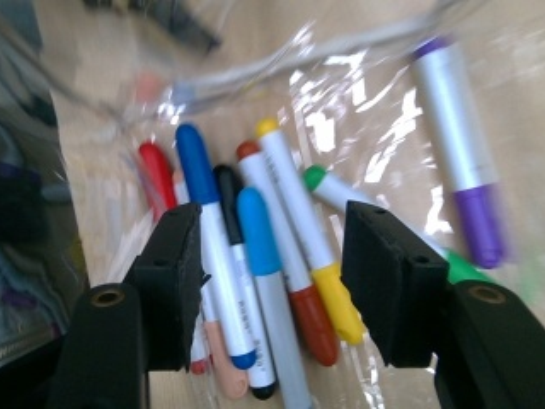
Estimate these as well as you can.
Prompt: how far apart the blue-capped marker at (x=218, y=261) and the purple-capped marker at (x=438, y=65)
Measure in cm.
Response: 17.0 centimetres

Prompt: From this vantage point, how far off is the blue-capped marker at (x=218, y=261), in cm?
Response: 20.4 centimetres

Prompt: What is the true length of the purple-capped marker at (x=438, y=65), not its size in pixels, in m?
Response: 0.133 metres

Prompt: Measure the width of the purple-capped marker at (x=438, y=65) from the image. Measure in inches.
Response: 1.2 inches

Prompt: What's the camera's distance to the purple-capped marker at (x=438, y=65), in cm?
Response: 21.5 centimetres

